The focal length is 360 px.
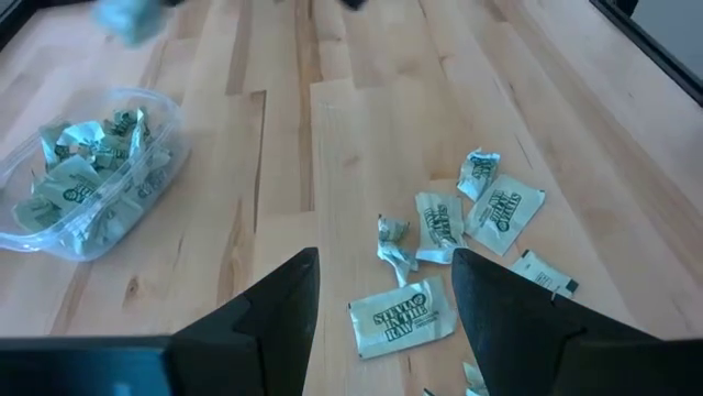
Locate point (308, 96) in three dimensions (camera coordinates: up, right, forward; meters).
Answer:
(0.101, -0.045, 0.342)

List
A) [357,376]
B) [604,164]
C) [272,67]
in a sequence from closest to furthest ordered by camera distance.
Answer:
[357,376] → [604,164] → [272,67]

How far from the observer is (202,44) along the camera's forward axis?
0.42 meters

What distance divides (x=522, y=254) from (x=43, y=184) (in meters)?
0.32

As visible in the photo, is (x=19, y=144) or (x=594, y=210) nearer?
(x=594, y=210)

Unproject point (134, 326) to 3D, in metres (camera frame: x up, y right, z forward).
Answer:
(-0.079, -0.139, 0.223)

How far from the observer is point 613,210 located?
0.778 ft

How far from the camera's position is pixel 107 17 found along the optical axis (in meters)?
0.18

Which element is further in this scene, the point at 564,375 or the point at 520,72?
the point at 520,72

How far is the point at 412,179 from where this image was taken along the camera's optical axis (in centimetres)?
26.9

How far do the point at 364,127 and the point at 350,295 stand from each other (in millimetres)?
151

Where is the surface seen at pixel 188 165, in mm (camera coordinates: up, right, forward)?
(31, -142, 303)

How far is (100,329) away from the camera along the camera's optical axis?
0.734 ft

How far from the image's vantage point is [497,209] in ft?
0.80

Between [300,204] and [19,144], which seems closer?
[300,204]

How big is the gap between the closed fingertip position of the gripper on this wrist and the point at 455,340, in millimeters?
117

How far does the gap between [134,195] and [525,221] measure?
27.6 centimetres

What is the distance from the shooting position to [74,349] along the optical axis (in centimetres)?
3.5

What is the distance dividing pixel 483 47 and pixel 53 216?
39.3cm

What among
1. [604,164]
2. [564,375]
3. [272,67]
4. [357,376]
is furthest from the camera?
[272,67]

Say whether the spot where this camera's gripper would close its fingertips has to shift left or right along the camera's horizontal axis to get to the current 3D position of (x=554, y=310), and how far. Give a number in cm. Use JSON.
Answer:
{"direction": "right", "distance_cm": 2.8}

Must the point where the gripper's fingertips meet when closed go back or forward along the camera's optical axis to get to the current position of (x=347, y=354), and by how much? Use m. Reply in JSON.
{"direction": "forward", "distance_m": 0.091}

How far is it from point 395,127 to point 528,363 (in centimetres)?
25.6

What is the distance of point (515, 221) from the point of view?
0.24 meters

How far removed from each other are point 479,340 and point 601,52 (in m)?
0.37

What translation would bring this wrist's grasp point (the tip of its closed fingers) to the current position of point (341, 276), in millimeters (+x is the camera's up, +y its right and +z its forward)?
(-29, -19, 120)

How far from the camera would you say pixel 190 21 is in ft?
1.50
